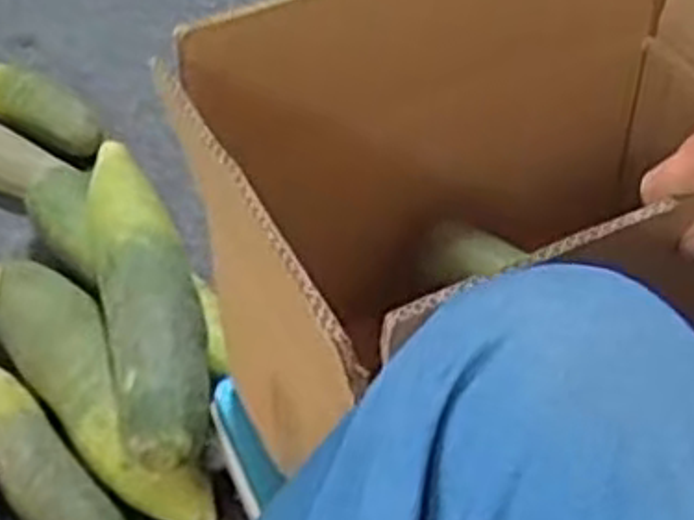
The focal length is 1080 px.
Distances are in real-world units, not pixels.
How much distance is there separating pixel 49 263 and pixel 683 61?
0.525 m

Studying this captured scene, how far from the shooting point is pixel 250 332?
25.23 inches

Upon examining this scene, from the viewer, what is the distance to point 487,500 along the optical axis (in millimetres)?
330

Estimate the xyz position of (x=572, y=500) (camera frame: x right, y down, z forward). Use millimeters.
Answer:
(65, 68, 310)

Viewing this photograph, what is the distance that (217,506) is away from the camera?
780mm

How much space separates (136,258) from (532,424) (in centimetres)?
52.3

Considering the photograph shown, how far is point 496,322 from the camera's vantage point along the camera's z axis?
0.345 metres

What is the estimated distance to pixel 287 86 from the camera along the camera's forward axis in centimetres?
57.8

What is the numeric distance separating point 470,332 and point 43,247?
62.8 centimetres

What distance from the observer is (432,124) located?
24.69 inches

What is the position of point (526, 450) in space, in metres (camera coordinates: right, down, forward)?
(0.053, 0.055, 0.319)

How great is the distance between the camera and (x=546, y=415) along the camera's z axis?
1.044 feet

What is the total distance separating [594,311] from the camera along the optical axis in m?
0.338

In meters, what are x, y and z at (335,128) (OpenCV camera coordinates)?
(-0.005, -0.074, 0.604)

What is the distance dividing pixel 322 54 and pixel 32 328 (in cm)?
38.0

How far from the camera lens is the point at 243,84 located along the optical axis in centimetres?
56.8

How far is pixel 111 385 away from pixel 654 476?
0.532 meters
